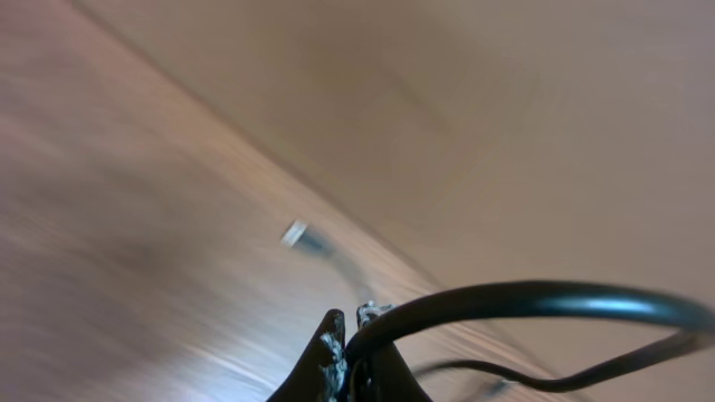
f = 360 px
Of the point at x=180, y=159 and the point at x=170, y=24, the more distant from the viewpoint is the point at x=180, y=159.
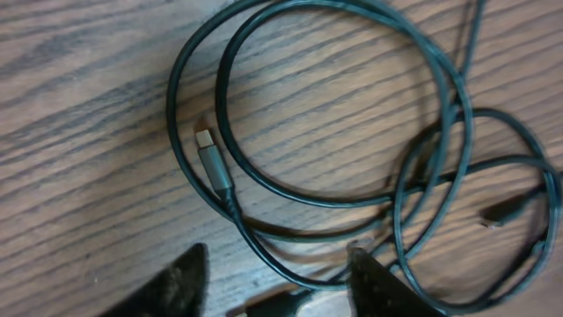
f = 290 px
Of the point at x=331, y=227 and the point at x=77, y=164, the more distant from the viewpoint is the point at x=331, y=227.
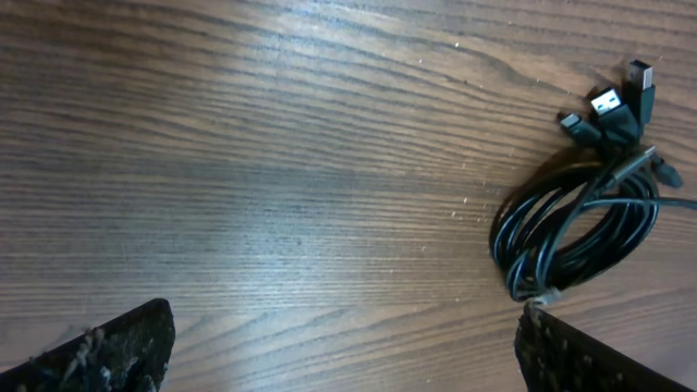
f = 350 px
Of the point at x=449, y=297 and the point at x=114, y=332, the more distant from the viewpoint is the point at x=449, y=297.
